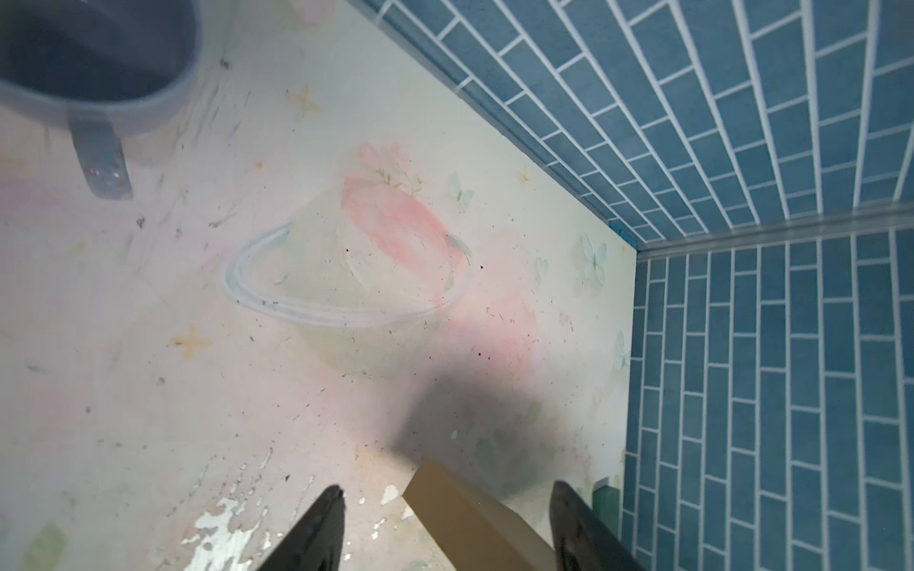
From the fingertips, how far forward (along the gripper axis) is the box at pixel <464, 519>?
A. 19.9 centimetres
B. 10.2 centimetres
B
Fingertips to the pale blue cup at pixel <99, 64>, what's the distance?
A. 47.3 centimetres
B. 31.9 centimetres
B
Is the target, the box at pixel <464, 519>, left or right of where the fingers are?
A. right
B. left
A
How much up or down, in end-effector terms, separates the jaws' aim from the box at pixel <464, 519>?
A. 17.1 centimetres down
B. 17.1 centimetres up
A
